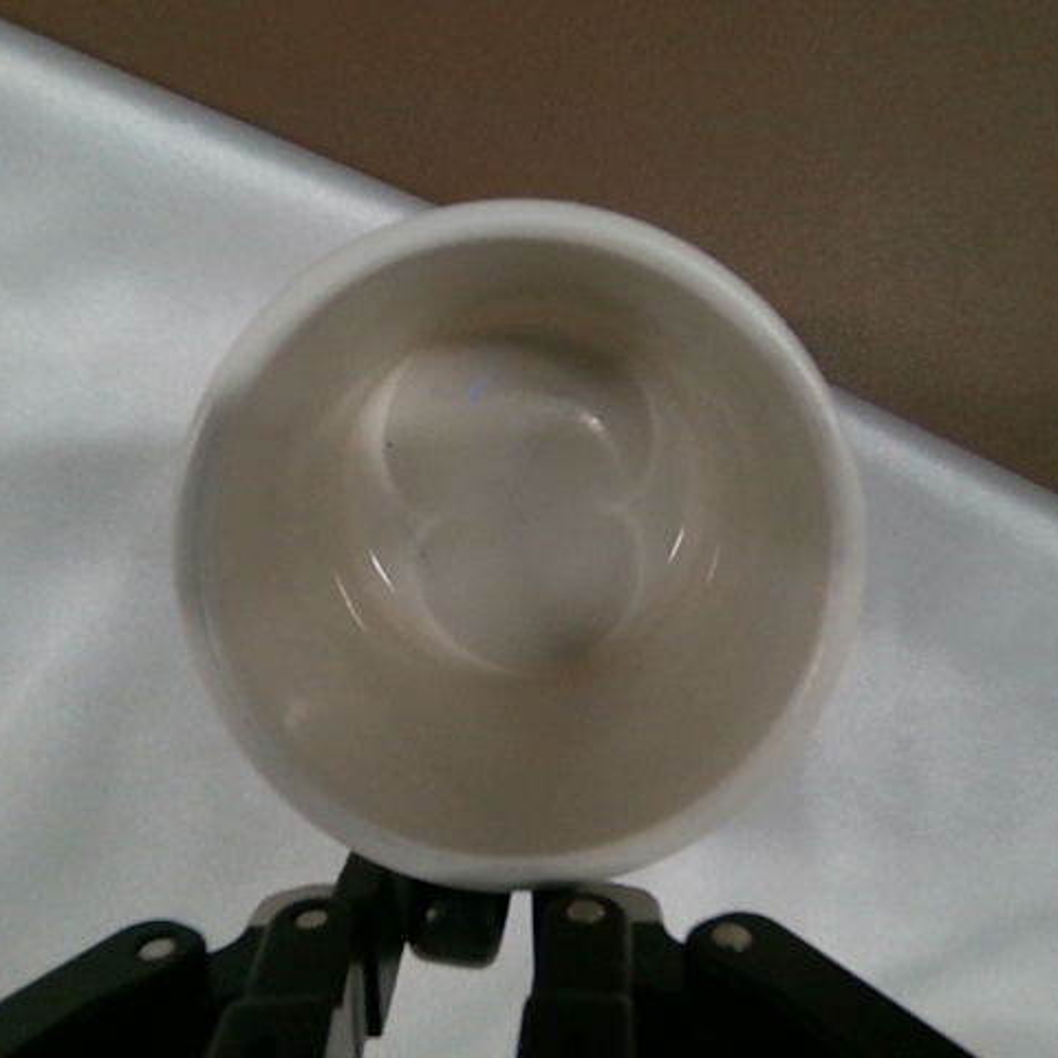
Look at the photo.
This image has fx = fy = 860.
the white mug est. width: 132 mm.
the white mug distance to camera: 184 mm.
